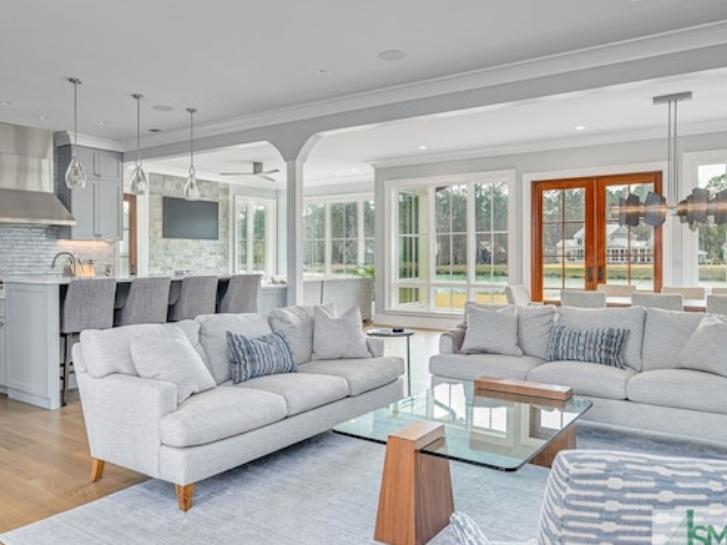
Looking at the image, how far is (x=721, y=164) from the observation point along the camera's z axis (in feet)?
24.7

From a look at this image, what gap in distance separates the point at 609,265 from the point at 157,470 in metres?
7.16

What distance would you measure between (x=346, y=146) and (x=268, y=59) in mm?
3837

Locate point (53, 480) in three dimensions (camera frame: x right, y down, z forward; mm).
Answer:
(-1665, 1120, 3138)

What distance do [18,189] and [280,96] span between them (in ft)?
12.1

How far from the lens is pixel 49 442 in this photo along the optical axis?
12.4 feet

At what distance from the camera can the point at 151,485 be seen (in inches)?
121

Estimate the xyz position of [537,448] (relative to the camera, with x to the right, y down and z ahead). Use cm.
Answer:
(74, 75, 261)

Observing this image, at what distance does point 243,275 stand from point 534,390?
3552mm

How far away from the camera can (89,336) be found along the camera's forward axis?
3.16 metres

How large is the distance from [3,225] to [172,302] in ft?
10.6

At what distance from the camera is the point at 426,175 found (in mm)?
9700

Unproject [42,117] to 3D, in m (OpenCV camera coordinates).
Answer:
(-3.72, -1.80, 6.66)

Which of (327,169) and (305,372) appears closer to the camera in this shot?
(305,372)

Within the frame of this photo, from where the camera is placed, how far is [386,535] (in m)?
2.50

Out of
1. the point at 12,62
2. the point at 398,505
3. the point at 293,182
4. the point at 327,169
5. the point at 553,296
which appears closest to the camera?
the point at 398,505

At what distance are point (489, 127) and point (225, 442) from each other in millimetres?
5750

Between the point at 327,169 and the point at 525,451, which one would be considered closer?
the point at 525,451

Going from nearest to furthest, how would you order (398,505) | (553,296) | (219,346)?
(398,505)
(219,346)
(553,296)

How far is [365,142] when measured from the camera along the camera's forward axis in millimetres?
8293

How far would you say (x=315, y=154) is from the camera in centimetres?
913

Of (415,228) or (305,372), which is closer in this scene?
(305,372)

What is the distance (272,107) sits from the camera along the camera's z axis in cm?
628
